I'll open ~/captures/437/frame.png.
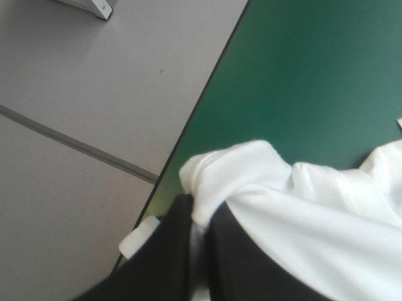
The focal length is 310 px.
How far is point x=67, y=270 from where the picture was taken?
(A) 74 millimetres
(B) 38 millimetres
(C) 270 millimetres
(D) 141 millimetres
(C)
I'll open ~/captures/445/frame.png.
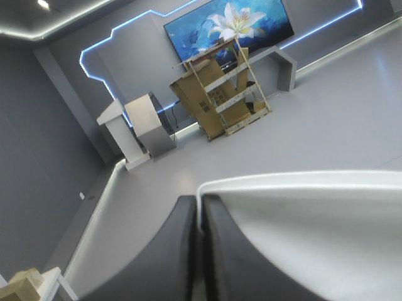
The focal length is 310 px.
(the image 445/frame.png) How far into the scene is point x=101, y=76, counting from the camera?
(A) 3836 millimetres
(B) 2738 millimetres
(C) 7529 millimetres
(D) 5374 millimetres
(D)
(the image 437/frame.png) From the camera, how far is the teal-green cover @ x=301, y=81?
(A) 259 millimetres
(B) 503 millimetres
(A)
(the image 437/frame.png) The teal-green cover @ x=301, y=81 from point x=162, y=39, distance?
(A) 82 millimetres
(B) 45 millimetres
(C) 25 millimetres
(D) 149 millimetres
(D)
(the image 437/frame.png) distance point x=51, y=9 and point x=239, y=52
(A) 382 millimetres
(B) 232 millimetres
(B)
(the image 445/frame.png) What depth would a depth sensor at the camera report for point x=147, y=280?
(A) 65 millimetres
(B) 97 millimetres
(A)
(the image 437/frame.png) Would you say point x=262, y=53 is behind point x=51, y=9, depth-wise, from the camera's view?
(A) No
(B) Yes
(A)
